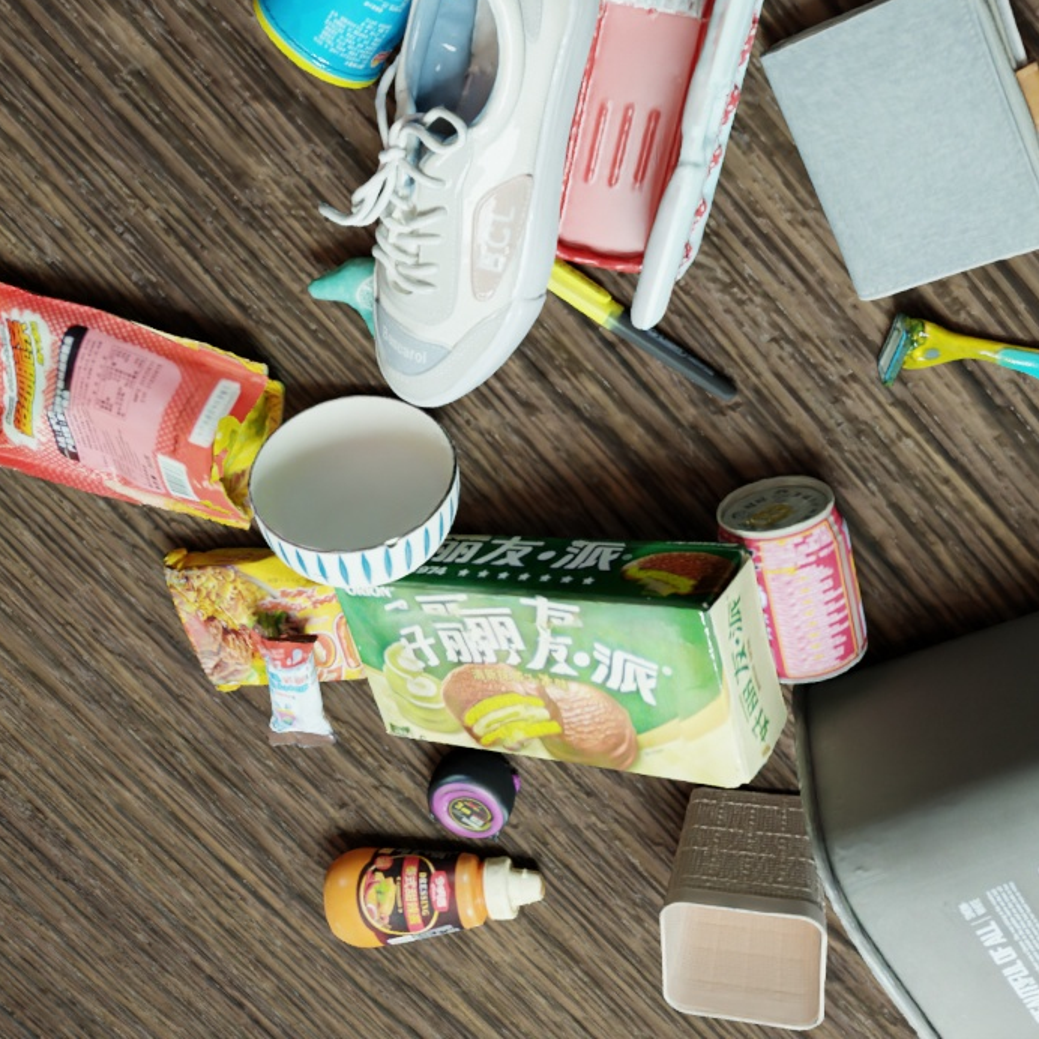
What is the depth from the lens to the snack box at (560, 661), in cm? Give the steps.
Edge pixels: (355, 647), (774, 661)
Physical size parallel to the image plane ≈ 23.5 cm
Size in pixels = √((774 - 355)² + (661 - 647)²) = 419 px
Focal length ≈ 1380 px
Distance from the camera = focal length × physical size / size in pixels = 1380 × 23.5 / 419 = 77.4 cm
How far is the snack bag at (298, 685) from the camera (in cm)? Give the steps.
Edge pixels: (284, 633), (303, 747)
Physical size parallel to the image plane ≈ 7.2 cm
Size in pixels = √((303 - 284)² + (747 - 633)²) = 116 px
Distance from the camera = focal length × physical size / size in pixels = 1380 × 7.2 / 116 = 85.7 cm
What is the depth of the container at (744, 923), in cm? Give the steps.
Edge pixels: (744, 790), (744, 1022)
Physical size parallel to the image plane ≈ 13.8 cm
Size in pixels = 1022 - 790 = 232 px
Distance from the camera = focal length × physical size / size in pixels = 1380 × 13.8 / 232 = 82.1 cm
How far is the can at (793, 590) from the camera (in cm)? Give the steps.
Edge pixels: (763, 479), (840, 675)
Physical size parallel to the image plane ≈ 11.2 cm
Size in pixels = √((840 - 763)² + (675 - 479)²) = 211 px
Distance from the camera = focal length × physical size / size in pixels = 1380 × 11.2 / 211 = 73.3 cm
